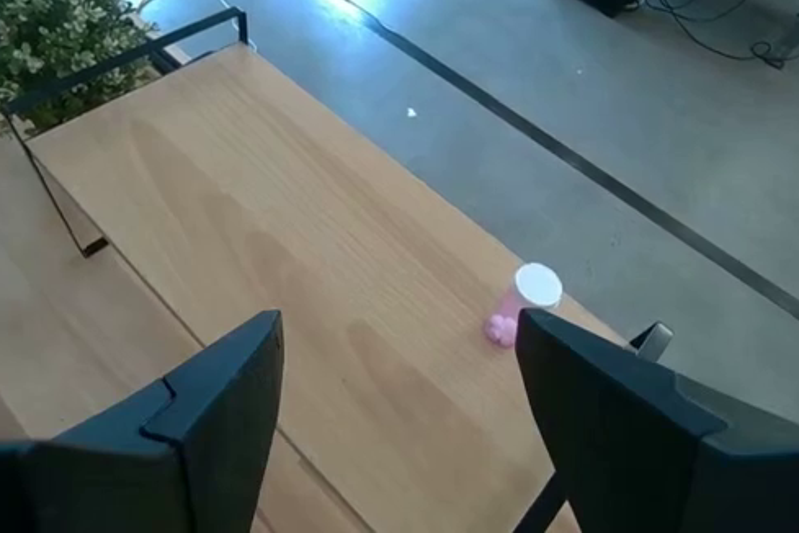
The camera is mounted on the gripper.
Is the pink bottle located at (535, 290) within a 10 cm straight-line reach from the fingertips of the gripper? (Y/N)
N
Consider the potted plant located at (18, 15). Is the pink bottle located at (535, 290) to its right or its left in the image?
right
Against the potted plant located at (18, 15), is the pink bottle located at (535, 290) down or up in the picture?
down
